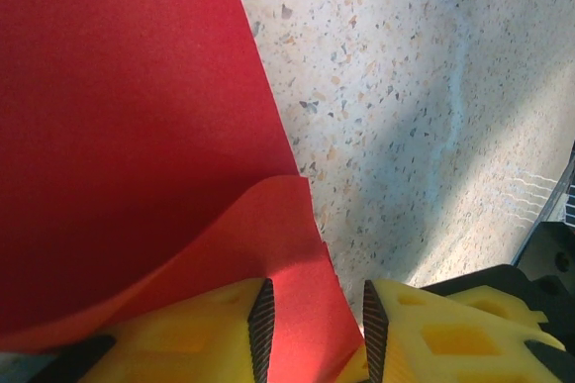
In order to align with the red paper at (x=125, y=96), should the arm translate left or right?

Left

